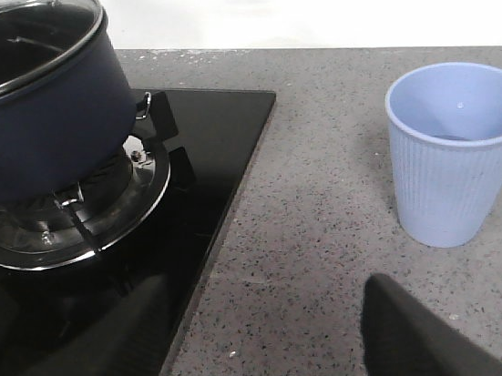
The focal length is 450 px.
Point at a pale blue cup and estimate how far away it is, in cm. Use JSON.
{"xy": [458, 150], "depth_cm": 23.3}
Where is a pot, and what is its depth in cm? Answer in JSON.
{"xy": [40, 114], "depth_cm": 28.0}
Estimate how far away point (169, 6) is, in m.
0.546
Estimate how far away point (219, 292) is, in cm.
31.9
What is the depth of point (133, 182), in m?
0.392
